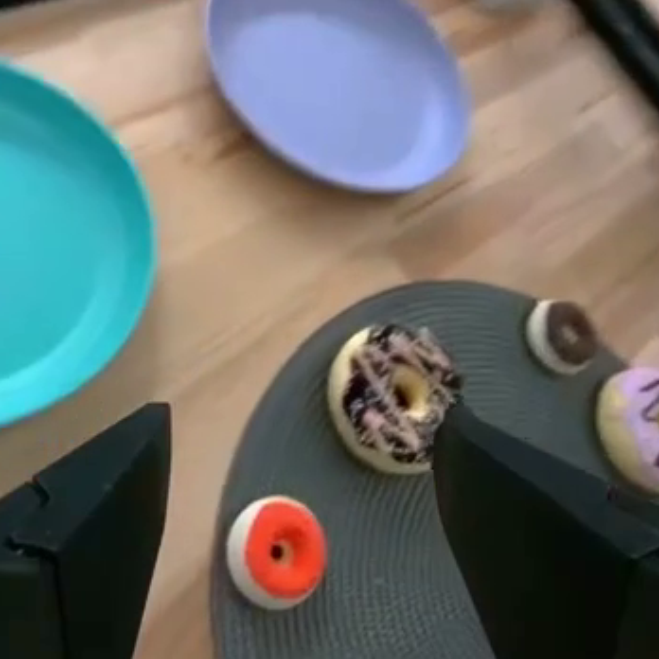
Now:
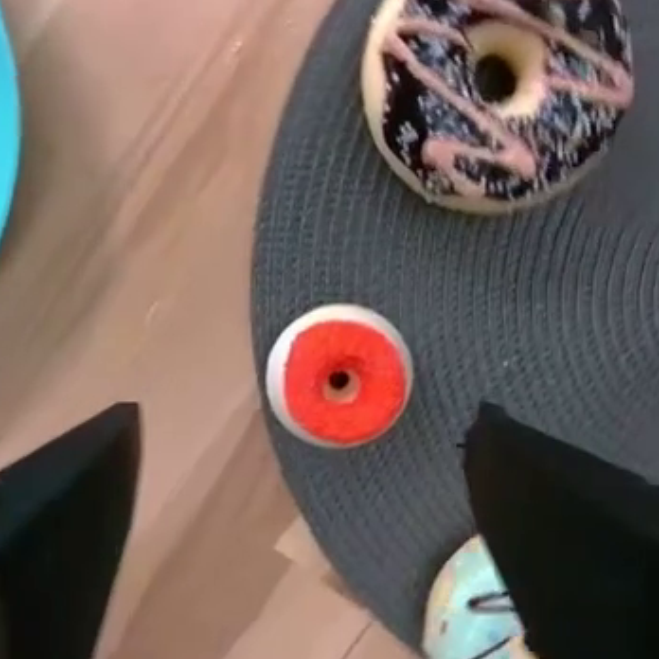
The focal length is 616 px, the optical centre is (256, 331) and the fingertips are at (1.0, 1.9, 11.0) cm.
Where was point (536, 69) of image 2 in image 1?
[423, 398]
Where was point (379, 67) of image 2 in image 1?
[348, 364]
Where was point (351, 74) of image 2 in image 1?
[321, 367]
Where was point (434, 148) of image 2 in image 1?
[370, 417]
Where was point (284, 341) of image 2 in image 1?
[253, 509]
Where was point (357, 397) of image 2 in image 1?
[289, 566]
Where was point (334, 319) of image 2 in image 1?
[289, 503]
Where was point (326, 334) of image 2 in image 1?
[283, 510]
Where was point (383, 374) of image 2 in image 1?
[314, 550]
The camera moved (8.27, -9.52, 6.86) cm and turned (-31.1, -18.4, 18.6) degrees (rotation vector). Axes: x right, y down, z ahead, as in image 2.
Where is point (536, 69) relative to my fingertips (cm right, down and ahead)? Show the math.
Same point in image 1: (423, 398)
Lens distortion: small
Without the rotation = (423, 398) rotated by (31.1, 18.4, -18.6) degrees = (660, -92)
Shift in y = -92 - 69 = -161 px
Pixels from centre = -92 - 331 = -423 px
Depth = (focal length · move down - pixels from centre · move ahead) / shift = (616 · (-9.52) - (-423) · 6.86) / (-161) = (-5864.32 - (-2901.78)) / (-161) = -2962.54 / (-161) = 18.4 cm
Right of the camera ≈ 8.5 cm
Down from the camera ≈ -7.9 cm
Offset = (right, down, depth) - fingertips = (8.5, -7.9, 18.4) - (1.0, 1.9, 11.0) = (7.5, -9.8, 7.4) cm
If I closed now, would that point be between the fingertips? no
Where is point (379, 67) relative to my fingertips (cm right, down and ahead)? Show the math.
Same point in image 1: (348, 364)
Lens distortion: small
Without the rotation = (348, 364) rotated by (31.1, 18.4, -18.6) degrees = (546, -95)
Shift in x = 546 - 379 = 167 px
Pixels from centre = 546 - 256 = 290 px
Depth = (focal length · move right - pixels from centre · move ahead) / shift = (616 · 8.27 - 290 · 6.86) / 167 = (5094.32 - 1989.4) / 167 = 3104.92 / 167 = 18.6 cm
Right of the camera = (x - centre x) · depth / focal length = (379 - 256) · 18.6 / 616 = 3.7 cm
Down from the camera = (y - centre y) · depth / focal length = (67 - 331) · 18.6 / 616 = -8.0 cm
Offset = (right, down, depth) - fingertips = (3.7, -8.0, 18.6) - (1.0, 1.9, 11.0) = (2.7, -9.9, 7.6) cm
If I closed now, would that point be between the fingertips? no
